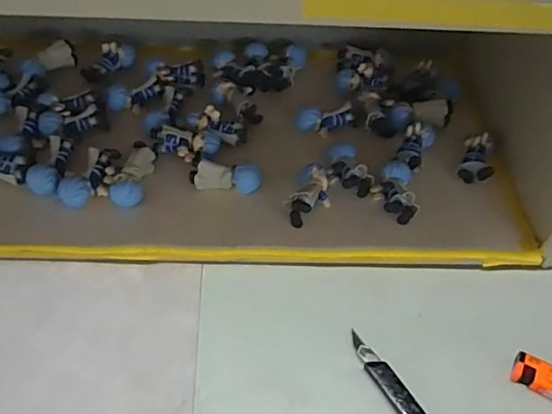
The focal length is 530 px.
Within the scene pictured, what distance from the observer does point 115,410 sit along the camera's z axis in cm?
35.6

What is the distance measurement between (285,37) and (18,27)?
0.30 metres

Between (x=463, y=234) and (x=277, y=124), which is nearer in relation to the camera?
(x=463, y=234)

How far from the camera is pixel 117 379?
371 millimetres

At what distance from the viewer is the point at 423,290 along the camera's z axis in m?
0.43

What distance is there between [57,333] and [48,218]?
4.40 inches

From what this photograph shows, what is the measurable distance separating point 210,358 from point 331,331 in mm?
93

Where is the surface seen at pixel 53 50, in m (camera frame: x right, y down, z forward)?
(-0.232, -0.163, 0.549)

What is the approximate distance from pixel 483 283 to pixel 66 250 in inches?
13.38

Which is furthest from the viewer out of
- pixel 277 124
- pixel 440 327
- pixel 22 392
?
pixel 277 124

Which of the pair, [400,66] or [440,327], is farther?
[400,66]

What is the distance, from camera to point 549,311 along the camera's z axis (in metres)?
0.43

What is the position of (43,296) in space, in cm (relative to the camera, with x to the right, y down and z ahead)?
(-18.1, 7.0, 41.1)

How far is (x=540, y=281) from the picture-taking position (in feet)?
1.46

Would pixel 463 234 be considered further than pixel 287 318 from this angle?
Yes

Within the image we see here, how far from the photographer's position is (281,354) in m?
0.39

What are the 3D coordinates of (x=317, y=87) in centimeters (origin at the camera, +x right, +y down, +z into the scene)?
(4.5, -13.0, 57.5)

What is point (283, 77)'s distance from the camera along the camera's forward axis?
566mm

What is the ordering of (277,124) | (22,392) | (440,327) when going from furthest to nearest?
1. (277,124)
2. (440,327)
3. (22,392)

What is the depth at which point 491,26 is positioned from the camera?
0.29 m

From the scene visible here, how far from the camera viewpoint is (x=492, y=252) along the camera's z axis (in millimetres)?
445

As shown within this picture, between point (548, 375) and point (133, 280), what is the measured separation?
0.32 m

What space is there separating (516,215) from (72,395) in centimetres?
38.6
